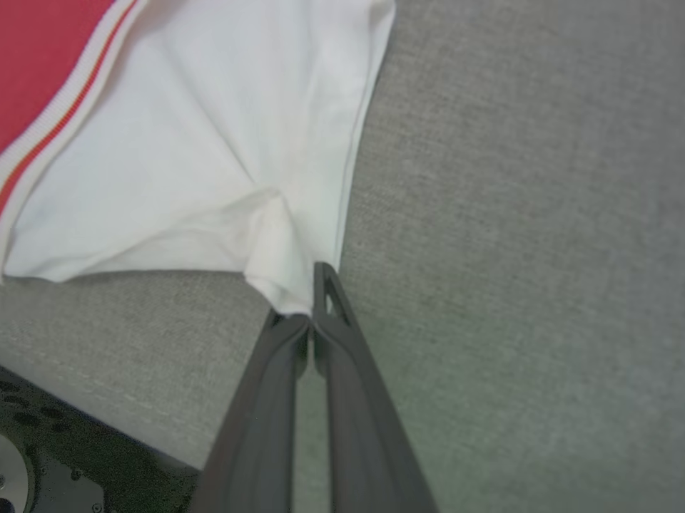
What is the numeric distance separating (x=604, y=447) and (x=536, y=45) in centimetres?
14.4

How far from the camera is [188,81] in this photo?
12.3cm

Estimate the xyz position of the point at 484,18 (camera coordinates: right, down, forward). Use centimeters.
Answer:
(5.4, -9.1, 13.5)

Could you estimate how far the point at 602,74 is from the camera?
134 mm

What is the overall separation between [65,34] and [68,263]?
0.09 metres

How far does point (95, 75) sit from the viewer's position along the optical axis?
0.392 feet

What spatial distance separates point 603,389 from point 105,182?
18.7 centimetres

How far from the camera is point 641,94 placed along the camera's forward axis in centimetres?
13.4

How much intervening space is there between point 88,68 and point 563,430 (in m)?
0.21

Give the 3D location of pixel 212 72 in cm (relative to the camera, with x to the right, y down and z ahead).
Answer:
(-4.7, -6.8, 12.2)

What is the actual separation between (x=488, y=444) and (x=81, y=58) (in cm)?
20.3

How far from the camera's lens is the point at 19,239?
0.12 meters

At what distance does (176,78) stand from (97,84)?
30 millimetres

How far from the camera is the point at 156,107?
123 mm

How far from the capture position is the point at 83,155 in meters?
0.12

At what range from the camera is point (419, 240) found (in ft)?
0.38

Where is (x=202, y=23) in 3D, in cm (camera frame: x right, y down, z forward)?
(-5.2, -8.8, 12.4)

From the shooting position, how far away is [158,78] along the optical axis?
122mm
